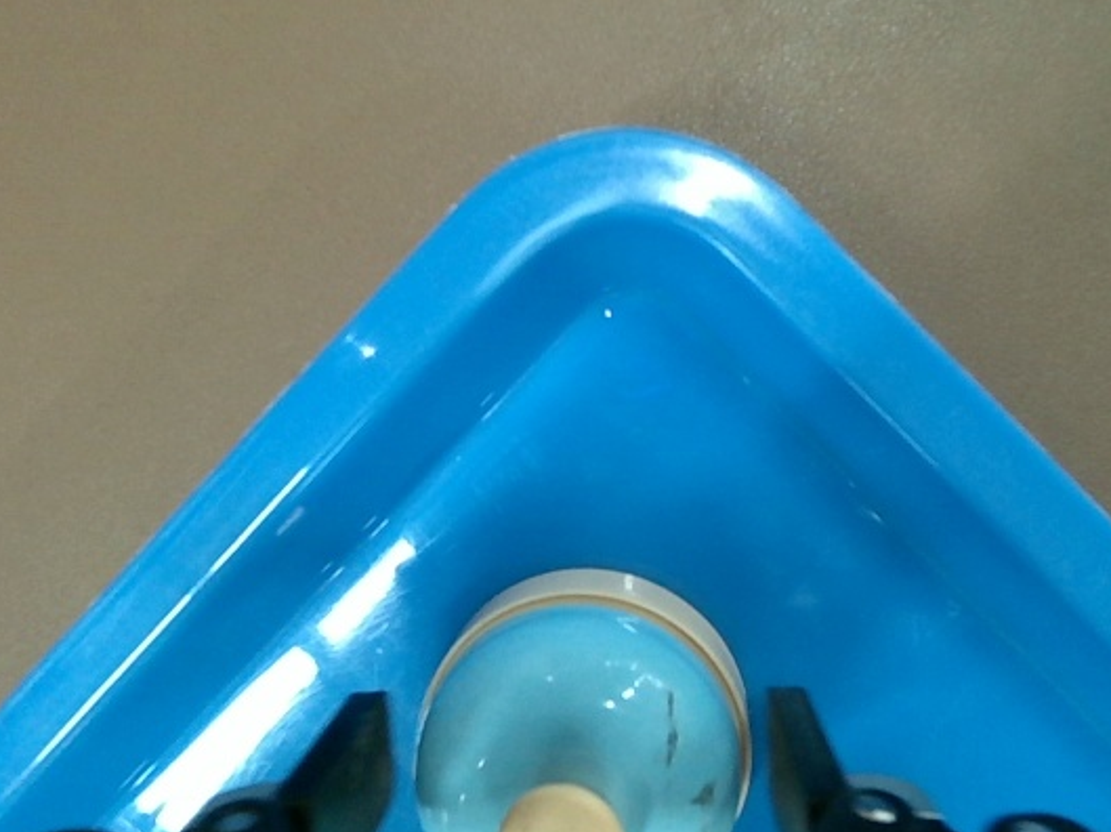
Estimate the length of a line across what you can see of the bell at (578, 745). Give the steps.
Real size ≈ 5.9 cm
Endpoints: (418, 745), (750, 745)
Size in pixels = 750 − 418 = 332 px
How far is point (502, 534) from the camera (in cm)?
16.4
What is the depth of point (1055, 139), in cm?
15.7
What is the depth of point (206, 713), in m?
0.166
